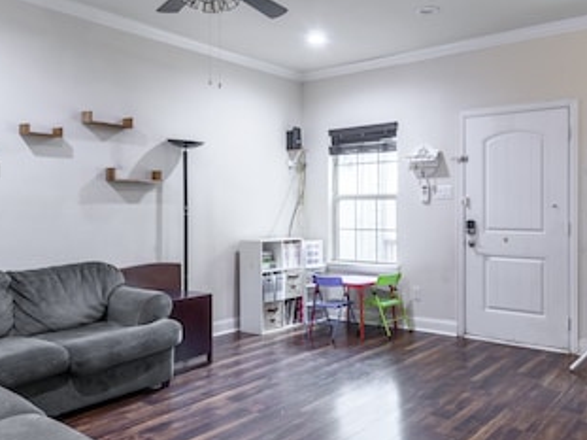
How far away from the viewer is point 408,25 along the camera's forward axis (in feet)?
14.3

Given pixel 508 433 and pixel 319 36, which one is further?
pixel 319 36

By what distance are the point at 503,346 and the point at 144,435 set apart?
301cm

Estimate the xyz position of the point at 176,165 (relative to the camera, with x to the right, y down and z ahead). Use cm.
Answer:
(-102, -50, 485)

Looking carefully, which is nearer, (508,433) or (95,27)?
(508,433)

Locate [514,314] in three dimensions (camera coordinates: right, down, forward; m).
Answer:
(1.96, 0.83, 4.47)

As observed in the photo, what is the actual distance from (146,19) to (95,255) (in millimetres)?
1959

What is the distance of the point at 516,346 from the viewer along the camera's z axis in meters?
4.42

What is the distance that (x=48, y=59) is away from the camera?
4.06 m

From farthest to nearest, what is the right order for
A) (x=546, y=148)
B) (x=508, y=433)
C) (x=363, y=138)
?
(x=363, y=138)
(x=546, y=148)
(x=508, y=433)

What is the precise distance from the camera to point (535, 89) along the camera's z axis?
4315mm

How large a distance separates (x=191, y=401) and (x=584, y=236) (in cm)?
323

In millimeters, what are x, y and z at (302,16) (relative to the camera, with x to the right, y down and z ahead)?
(93, -1633, 4180)

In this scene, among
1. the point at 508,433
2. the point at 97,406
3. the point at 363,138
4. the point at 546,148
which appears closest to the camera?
the point at 508,433

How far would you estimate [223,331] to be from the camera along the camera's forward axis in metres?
5.22

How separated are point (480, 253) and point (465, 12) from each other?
2.11m

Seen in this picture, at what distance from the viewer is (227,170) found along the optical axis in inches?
208

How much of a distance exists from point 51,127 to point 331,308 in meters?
3.15

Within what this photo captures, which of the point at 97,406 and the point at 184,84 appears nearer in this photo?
the point at 97,406

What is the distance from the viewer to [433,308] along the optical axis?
502 centimetres

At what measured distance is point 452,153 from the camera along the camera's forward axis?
4.87 m

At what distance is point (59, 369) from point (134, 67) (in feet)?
8.32

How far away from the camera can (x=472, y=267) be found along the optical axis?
473cm
